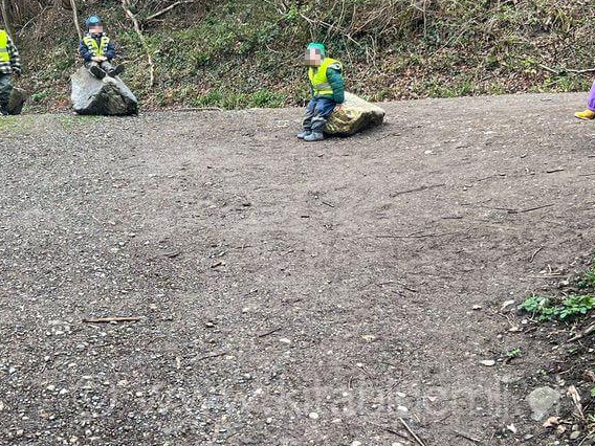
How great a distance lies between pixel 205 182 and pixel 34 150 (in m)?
2.68

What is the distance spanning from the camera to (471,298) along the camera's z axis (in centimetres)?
447

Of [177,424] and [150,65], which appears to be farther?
[150,65]

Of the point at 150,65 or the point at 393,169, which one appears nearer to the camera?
the point at 393,169

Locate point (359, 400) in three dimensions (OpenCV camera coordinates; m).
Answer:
(0.31, 0.87, 3.69)

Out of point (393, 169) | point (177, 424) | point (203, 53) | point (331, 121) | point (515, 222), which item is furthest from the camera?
point (203, 53)

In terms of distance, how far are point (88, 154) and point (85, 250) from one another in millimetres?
3380

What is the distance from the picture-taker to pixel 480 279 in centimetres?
467

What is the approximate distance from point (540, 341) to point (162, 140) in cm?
666

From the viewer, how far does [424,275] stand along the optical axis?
191 inches

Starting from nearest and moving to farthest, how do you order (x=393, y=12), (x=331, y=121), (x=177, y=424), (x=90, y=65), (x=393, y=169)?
(x=177, y=424) → (x=393, y=169) → (x=331, y=121) → (x=90, y=65) → (x=393, y=12)

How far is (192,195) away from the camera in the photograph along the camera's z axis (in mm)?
6873

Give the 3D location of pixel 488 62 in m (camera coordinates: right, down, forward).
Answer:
(3.54, -2.99, 12.80)

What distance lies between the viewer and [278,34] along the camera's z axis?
1521 centimetres

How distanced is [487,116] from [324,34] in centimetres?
627

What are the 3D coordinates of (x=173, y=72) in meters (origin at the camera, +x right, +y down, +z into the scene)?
(-2.96, -3.58, 16.30)

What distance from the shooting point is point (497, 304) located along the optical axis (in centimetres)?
436

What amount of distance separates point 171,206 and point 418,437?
3750 mm

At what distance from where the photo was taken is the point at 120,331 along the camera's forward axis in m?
4.34

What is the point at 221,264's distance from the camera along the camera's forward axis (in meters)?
5.24

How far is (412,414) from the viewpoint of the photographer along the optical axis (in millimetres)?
3574

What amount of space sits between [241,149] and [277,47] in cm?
690

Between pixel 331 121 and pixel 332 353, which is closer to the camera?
pixel 332 353
